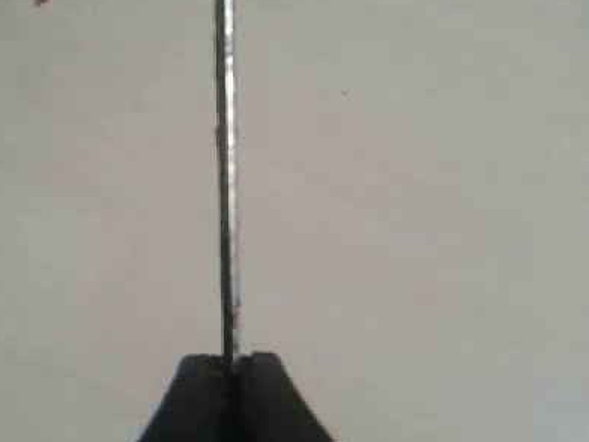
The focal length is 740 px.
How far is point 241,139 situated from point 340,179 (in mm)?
49

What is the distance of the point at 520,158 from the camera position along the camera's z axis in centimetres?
35.6

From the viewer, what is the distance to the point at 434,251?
1.129 feet

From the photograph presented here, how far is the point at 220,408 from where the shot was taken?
99 mm

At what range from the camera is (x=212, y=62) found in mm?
347

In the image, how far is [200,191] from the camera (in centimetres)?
33.6

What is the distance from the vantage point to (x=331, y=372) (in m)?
0.330

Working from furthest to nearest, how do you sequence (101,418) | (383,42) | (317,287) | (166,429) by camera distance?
(383,42) → (317,287) → (101,418) → (166,429)

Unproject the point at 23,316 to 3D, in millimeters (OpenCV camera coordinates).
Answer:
(-119, 42, 318)

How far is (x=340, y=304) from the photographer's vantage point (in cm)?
33.5

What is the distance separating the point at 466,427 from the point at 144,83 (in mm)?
210

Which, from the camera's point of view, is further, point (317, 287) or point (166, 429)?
point (317, 287)

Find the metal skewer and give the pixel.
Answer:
(224, 98)

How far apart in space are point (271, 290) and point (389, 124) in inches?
3.78

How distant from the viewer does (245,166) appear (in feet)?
1.115

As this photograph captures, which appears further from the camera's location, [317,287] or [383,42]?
[383,42]

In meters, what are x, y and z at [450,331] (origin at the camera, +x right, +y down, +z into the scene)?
(0.068, 0.049, 0.339)

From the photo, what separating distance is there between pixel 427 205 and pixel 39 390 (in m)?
0.191
